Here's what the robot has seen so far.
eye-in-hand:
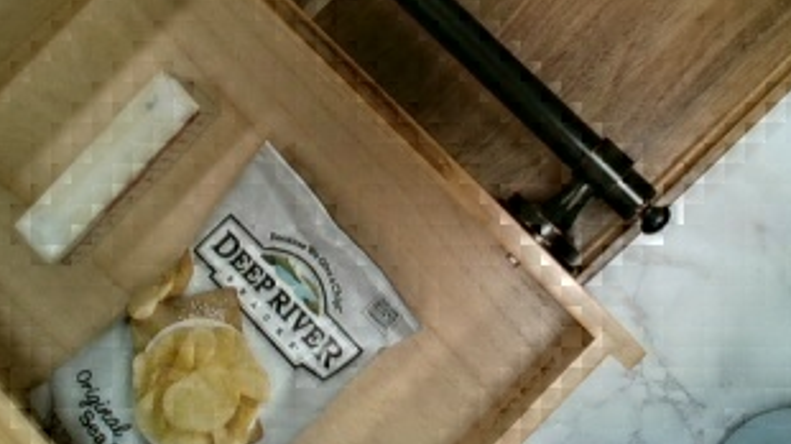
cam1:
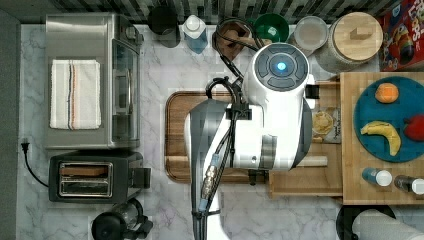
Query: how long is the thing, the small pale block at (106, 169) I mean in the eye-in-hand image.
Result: 11.6 centimetres, roughly.
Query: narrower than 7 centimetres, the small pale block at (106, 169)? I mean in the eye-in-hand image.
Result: yes
